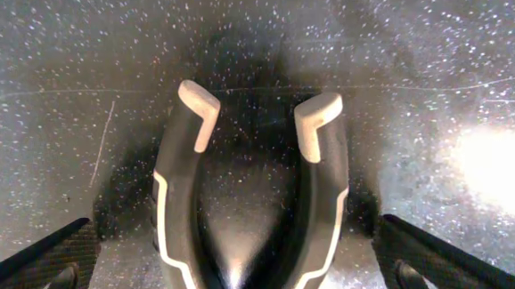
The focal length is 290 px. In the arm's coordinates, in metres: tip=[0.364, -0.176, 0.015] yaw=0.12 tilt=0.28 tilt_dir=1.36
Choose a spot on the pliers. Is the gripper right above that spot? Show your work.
Pliers: pixel (180, 190)
Going straight down, the gripper lands at: (229, 233)
Offset right in the image ≈ -0.015 m
Offset up in the image ≈ 0.020 m
Image right, in the arm's axes = (cos(yaw), sin(yaw)) = (cos(0.12), sin(0.12)) = (0.993, 0.120)
Image up, in the arm's axes = (-sin(yaw), cos(yaw)) = (-0.120, 0.993)
Move = offset right × image right + offset up × image up = -0.015 × (0.993, 0.120) + 0.020 × (-0.120, 0.993) = (-0.017, 0.018) m
Goal = tip + move = (0.364, -0.176) + (-0.017, 0.018) = (0.347, -0.158) m
Distance to move = √((-0.017)² + 0.018²) = 0.025 m
Lined up (within 0.02 m)? 0.025 ≥ 0.02, so no
